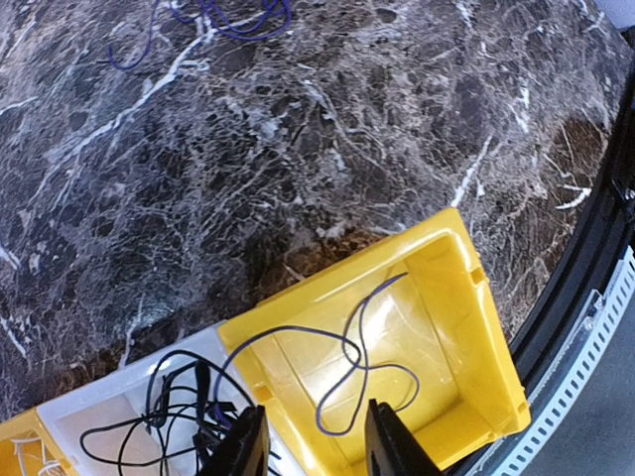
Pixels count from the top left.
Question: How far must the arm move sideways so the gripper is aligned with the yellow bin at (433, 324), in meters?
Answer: Lining my fingers up with the yellow bin at (433, 324) takes a sideways move of 0.082 m to the right.

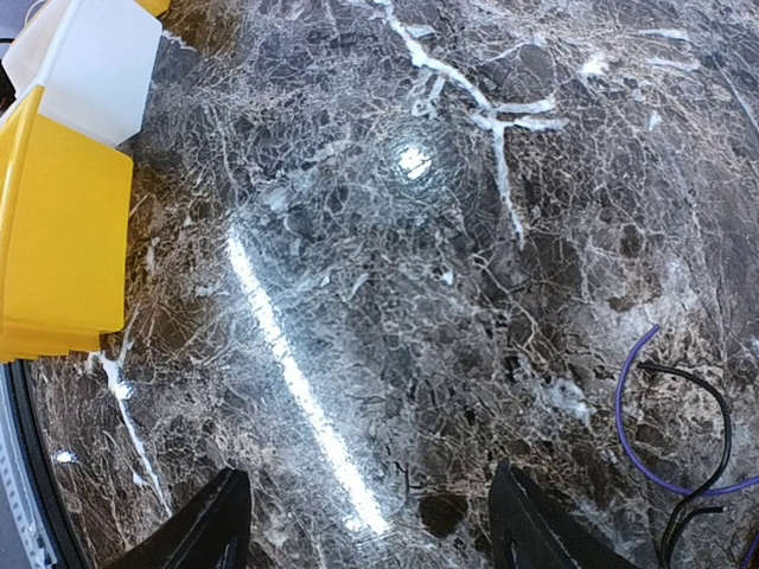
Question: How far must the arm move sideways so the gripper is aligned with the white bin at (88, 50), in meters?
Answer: Lining my fingers up with the white bin at (88, 50) takes a sideways move of 0.158 m to the left.

